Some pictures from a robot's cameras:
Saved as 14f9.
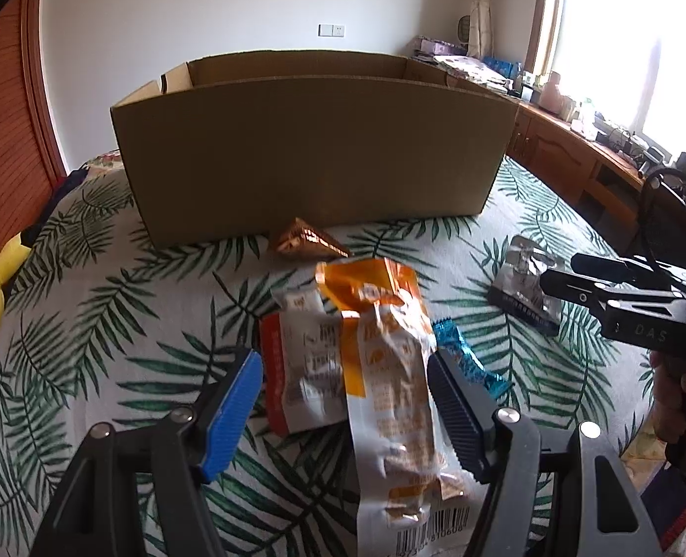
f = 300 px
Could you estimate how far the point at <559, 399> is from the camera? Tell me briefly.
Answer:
About 14.7 centimetres from the camera.
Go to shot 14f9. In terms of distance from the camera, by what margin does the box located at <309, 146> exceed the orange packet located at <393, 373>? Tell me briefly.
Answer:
Approximately 5.3 centimetres.
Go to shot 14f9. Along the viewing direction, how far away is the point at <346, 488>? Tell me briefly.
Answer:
Depth: 11.5 centimetres.
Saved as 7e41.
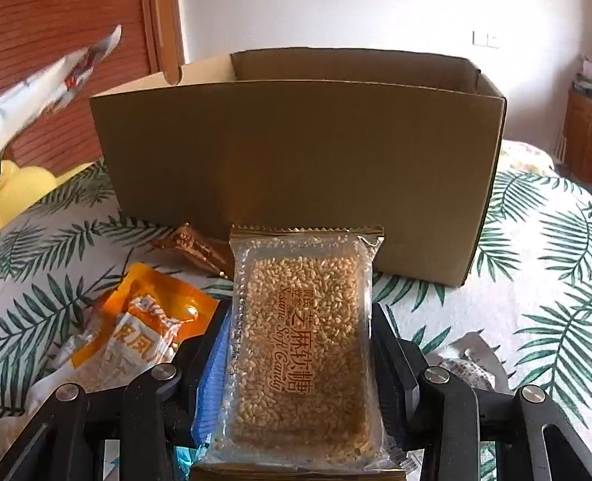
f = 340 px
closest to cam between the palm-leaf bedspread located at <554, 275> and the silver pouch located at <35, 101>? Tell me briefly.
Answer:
The silver pouch, I think.
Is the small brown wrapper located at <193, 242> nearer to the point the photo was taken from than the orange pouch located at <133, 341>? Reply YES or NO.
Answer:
NO.
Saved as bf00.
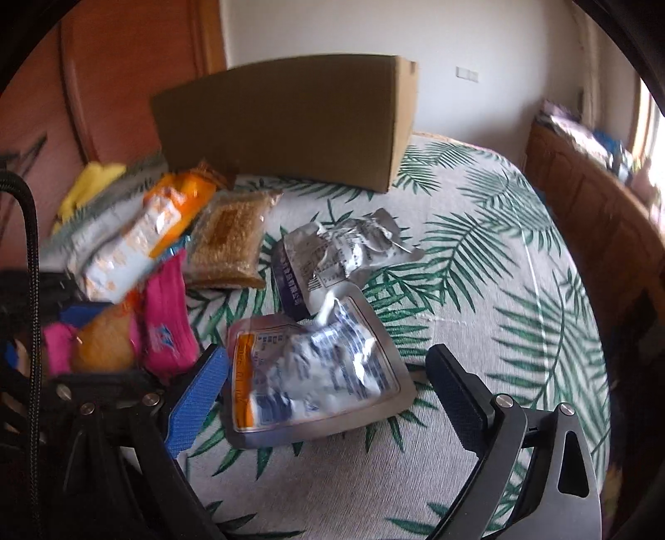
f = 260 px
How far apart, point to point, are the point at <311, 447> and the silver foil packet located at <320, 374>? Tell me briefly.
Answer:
Approximately 3.0 centimetres.
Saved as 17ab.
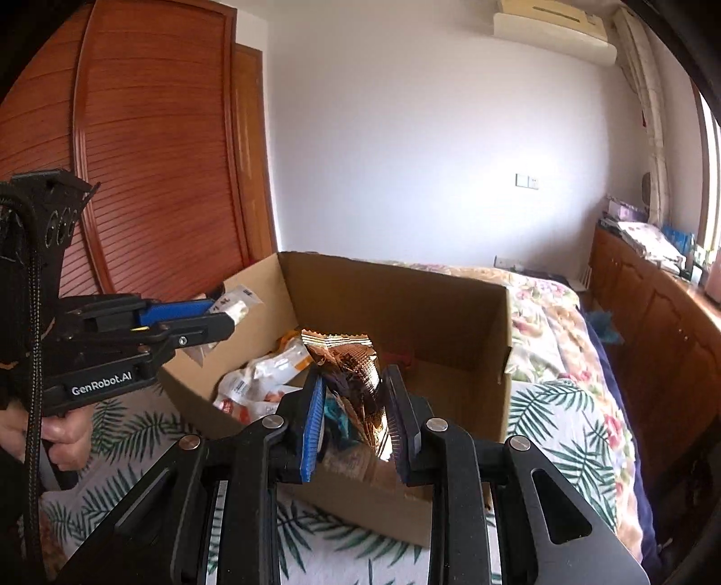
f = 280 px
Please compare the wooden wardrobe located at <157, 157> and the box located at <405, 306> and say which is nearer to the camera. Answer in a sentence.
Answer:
The box sits closer.
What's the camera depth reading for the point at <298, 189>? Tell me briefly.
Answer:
Somewhere near 205.3 centimetres.
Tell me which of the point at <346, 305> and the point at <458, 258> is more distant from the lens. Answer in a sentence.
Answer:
The point at <458, 258> is further away.
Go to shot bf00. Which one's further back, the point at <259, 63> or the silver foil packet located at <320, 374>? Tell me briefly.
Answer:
the point at <259, 63>
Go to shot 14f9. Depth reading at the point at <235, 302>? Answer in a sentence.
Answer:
The camera is 18.4 centimetres from the point at <235, 302>.
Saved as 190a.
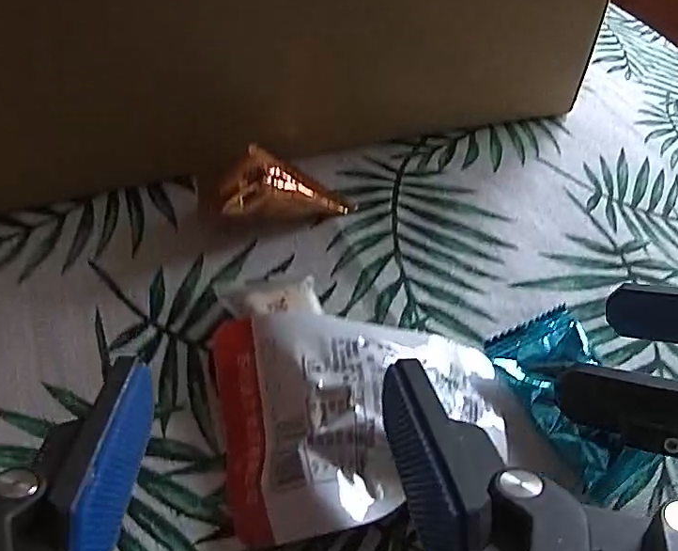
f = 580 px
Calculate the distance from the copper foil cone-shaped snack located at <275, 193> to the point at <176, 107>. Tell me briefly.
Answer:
Around 5.0 centimetres.
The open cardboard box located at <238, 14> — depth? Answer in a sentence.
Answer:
The camera is 17.5 centimetres from the open cardboard box located at <238, 14>.
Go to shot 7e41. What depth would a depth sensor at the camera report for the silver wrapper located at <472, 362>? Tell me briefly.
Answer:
Close to 13.3 centimetres.
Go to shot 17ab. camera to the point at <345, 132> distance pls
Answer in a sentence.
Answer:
The point at <345, 132> sits about 171.4 centimetres away.
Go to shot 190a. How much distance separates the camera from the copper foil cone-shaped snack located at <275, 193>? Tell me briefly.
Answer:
19.1 centimetres from the camera.
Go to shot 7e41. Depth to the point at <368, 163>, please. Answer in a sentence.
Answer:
That's 17.1 centimetres.
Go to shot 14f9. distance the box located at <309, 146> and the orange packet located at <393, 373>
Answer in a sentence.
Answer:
It comes to 14.6 centimetres.
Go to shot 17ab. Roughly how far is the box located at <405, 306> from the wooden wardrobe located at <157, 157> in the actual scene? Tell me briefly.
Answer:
Somewhere around 95.9 centimetres.
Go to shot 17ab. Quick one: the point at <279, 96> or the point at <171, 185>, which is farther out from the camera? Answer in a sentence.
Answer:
The point at <279, 96> is deeper.
